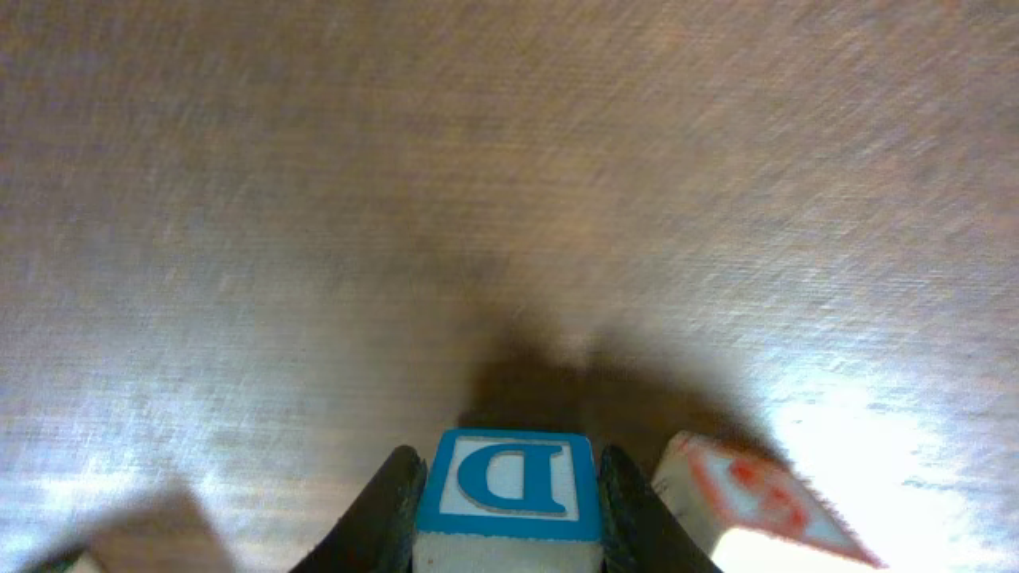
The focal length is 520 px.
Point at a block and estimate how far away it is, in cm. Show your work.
Pixel: (507, 508)
Edge pixels: (421, 501), (597, 501)
Apparent size = 597 − 421 = 176 px
Physical size ≈ 2.8 cm
Depth = focal length × physical size / apparent size = 520 × 2.8 / 176 = 8.3 cm
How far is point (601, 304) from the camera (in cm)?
10.2
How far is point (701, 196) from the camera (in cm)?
9.7
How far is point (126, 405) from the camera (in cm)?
11.0
